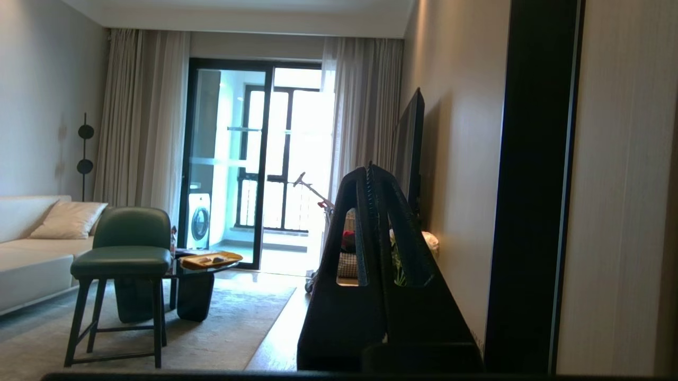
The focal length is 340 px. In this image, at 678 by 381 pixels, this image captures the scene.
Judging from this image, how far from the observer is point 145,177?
3.973 m

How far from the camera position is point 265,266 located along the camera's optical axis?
13.280 ft

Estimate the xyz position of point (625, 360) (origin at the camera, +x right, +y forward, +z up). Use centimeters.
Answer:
(42.7, 49.6, -25.4)

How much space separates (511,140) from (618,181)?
32.7 cm

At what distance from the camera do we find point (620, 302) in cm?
51.3

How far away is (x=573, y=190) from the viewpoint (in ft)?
2.086

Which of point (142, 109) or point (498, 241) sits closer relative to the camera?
point (498, 241)

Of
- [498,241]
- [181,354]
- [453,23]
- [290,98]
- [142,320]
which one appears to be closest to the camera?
[498,241]

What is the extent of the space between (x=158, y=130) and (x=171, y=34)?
3.790 feet

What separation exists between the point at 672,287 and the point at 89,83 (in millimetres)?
4838

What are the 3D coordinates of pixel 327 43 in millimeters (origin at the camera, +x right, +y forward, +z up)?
(-129, 3949, 1692)

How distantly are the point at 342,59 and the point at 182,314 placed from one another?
3052mm

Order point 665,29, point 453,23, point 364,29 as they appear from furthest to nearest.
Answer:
point 364,29, point 453,23, point 665,29

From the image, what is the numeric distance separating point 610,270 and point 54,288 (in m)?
3.200

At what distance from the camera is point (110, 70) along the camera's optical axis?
13.187 ft

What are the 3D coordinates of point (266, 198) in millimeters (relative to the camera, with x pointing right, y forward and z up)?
(-882, 4211, -106)

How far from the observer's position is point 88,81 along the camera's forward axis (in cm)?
377.9

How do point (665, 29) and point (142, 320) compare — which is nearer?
point (665, 29)

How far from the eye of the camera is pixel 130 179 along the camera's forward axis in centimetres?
396.9

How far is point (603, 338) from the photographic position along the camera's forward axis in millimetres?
539

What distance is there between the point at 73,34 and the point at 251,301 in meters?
3.336

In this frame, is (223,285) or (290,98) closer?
(223,285)

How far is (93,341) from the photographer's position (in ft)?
6.232
